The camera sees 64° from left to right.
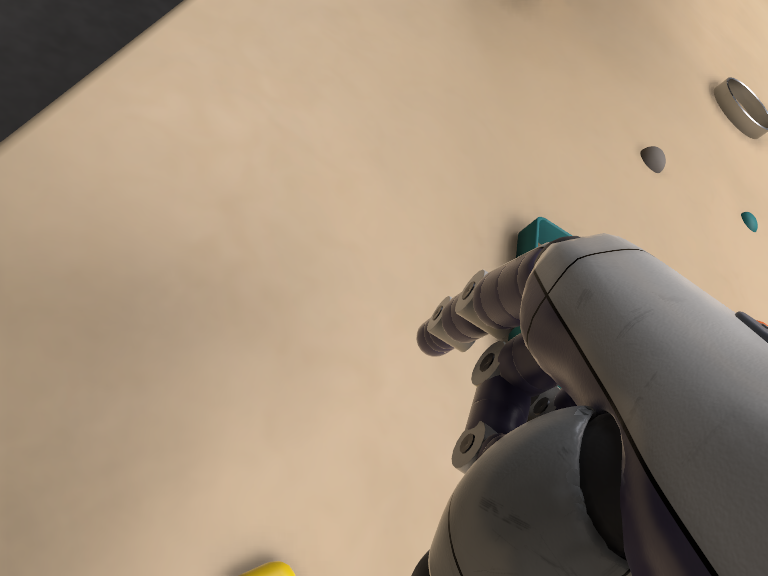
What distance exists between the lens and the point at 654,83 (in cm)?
72.5

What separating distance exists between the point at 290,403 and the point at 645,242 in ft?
1.24

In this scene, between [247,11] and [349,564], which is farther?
[247,11]

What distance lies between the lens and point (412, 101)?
0.45 metres

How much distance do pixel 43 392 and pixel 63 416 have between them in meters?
0.01

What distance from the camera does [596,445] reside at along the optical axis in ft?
0.30

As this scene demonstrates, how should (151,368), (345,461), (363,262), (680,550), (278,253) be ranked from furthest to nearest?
(363,262), (278,253), (345,461), (151,368), (680,550)

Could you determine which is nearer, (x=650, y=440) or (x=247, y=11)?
(x=650, y=440)

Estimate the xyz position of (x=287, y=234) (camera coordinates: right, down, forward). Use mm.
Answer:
(-53, -29, 332)

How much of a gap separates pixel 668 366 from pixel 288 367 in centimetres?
22.4

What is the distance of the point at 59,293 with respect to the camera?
255 mm

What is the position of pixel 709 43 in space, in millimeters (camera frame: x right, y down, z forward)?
(494, -371, 924)

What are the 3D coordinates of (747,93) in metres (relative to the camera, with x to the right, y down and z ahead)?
(0.507, -0.271, 0.851)

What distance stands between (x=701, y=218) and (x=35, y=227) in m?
0.59

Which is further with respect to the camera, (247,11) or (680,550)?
(247,11)

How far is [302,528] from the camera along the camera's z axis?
0.854 feet

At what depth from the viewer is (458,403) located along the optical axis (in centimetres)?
33.7

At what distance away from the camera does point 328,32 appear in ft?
1.44

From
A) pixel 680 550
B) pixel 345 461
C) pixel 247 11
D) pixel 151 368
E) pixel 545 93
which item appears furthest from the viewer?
pixel 545 93

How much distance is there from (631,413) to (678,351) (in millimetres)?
12

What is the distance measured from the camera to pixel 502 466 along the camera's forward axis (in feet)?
0.33

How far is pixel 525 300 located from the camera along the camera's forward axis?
5.21 inches

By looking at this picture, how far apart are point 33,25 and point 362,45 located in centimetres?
124.8
